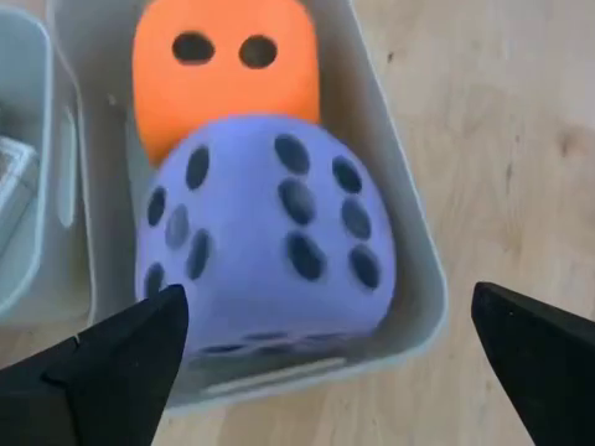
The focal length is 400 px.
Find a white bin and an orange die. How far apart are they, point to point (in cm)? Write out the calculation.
White bin: pixel (93, 24), depth ≈ 18.6 cm
Orange die: pixel (226, 53), depth ≈ 16.9 cm
Offset in the image plane ≈ 6.8 cm
Depth offset = 18.6 − 16.9 = 1.7 cm
Straight-line distance = √(offset in the image plane² + depth offset²) = √(6.8² + 1.7²) = 7.0 cm
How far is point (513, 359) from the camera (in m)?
0.089
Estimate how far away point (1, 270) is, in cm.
21.8
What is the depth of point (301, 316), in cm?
13.5
